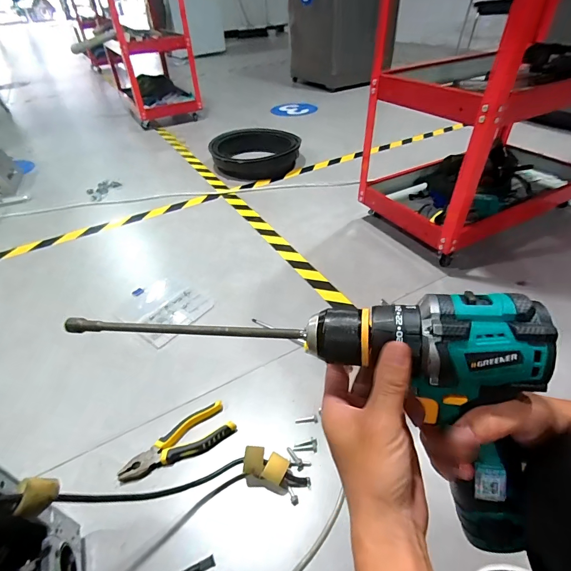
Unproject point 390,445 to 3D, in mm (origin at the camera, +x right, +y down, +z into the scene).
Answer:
(64, 98, 217)

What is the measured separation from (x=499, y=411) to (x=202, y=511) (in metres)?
0.479

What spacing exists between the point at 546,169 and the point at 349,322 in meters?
1.216

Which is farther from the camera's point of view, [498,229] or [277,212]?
[277,212]

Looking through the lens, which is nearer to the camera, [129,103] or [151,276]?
[151,276]

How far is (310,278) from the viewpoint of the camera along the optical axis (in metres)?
0.926

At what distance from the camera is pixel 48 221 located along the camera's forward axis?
3.964 feet

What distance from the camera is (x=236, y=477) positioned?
564 millimetres

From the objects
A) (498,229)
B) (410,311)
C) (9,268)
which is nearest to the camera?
(410,311)

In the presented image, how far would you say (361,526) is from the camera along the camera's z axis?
0.209 meters

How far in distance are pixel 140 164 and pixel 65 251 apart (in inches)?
24.67

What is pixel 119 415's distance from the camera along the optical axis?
0.678 meters

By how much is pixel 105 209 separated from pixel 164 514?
1065mm

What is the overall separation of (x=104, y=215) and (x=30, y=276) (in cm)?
34.6

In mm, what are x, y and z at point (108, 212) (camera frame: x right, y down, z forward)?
(-634, -261, 1261)

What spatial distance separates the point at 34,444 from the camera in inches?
24.54

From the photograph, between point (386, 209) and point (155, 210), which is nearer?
point (386, 209)

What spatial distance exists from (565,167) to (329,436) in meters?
1.295

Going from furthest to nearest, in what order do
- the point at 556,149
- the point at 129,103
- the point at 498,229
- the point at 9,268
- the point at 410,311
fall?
the point at 129,103 → the point at 556,149 → the point at 9,268 → the point at 498,229 → the point at 410,311

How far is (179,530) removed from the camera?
516 millimetres

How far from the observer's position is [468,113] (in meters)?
0.717

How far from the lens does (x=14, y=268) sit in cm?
102.0

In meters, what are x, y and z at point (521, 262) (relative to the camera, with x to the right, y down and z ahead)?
(0.616, -0.060, 0.921)
